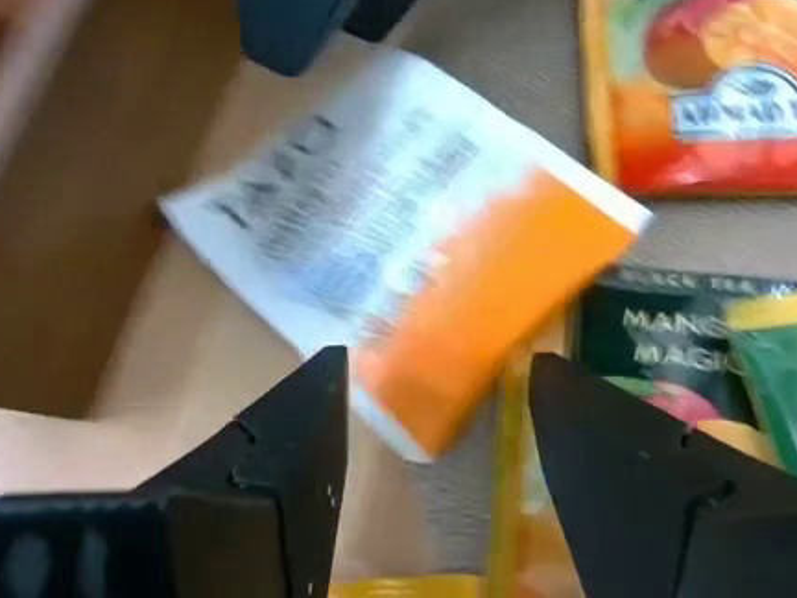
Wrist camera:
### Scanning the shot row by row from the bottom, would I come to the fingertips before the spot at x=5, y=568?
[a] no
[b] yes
[a] no

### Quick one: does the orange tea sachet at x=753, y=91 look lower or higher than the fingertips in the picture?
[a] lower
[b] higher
[b] higher

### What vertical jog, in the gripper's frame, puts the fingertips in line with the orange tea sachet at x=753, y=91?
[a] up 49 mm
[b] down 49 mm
[a] up 49 mm

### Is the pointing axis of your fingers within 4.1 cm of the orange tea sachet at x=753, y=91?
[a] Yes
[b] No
[b] No

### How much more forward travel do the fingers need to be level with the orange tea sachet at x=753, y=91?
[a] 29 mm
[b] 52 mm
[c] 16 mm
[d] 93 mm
[a] 29 mm

